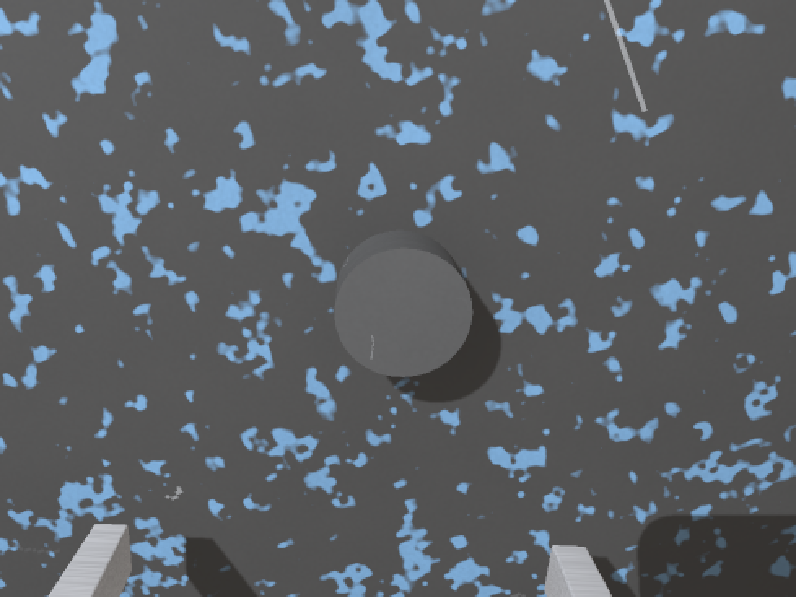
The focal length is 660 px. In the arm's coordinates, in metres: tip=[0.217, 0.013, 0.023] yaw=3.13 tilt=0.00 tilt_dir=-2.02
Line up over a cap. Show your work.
Cap: at (401, 305)
Where the gripper would land: (340, 496)
Gap right in the picture ≈ 0.009 m
Gap up in the picture ≈ 0.043 m
Picture right, in the arm's axes = (cos(yaw), sin(yaw)) = (cos(3.13), sin(3.13)) = (-1.000, 0.012)
Picture up, in the arm's axes = (-sin(yaw), cos(yaw)) = (-0.012, -1.000)
Move = gap right × picture right + gap up × picture up = 0.009 × (-1.000, 0.012) + 0.043 × (-0.012, -1.000) = (-0.010, -0.043) m
New position = tip + move = (0.217, 0.013) + (-0.010, -0.043) = (0.207, -0.030) m
Distance to move = √((-0.010)² + (-0.043)²) = 0.044 m
Lined up to begin with (within 0.02 m)? 0.044 ≥ 0.02, so no
